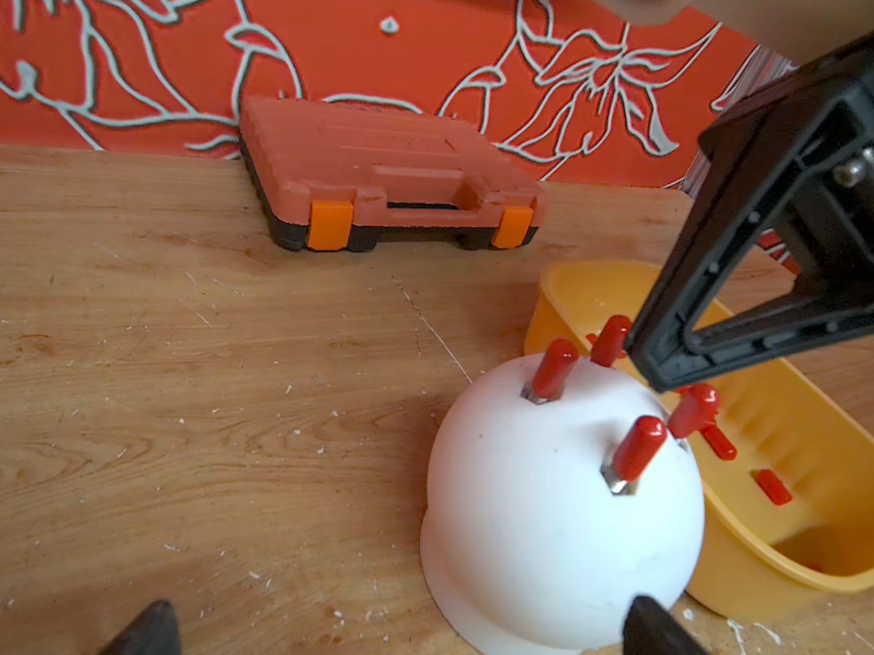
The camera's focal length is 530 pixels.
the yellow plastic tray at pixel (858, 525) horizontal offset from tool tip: right 28.5 cm
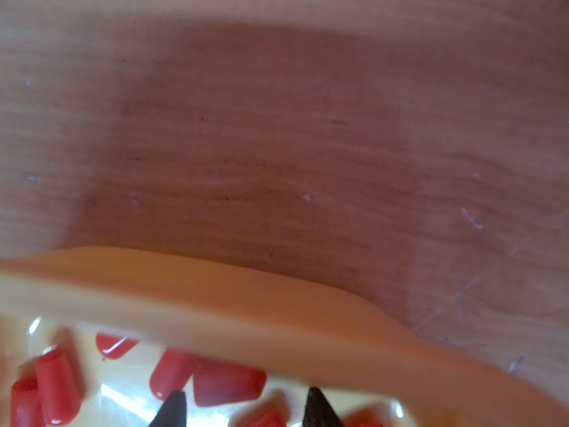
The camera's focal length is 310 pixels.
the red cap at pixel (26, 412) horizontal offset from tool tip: left 8.0 cm
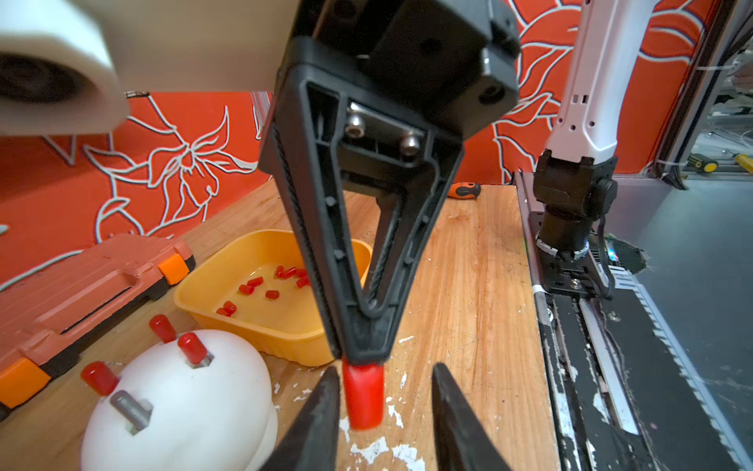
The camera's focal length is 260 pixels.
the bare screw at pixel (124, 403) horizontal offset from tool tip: left 14.9 cm
